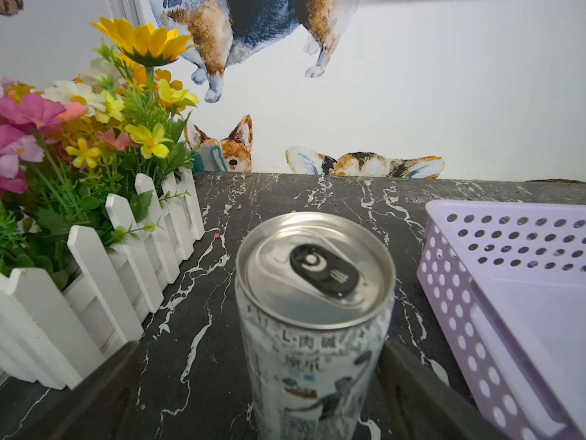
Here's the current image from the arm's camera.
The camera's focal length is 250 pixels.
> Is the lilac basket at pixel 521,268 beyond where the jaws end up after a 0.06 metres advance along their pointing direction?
yep
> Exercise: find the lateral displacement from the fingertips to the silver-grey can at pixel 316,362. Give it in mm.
right 15 millimetres
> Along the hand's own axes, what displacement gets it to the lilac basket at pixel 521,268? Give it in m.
right 0.254 metres; down 0.065 metres; forward 0.131 metres
